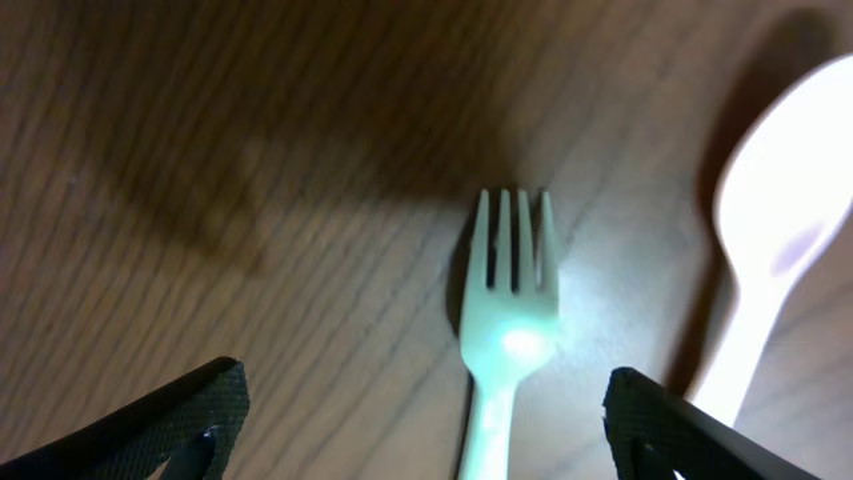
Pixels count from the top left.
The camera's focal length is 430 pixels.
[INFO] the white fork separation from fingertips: 0.029 m
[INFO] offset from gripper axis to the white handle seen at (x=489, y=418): right by 0.020 m, down by 0.032 m
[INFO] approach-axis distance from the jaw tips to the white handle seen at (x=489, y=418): 0.024 m
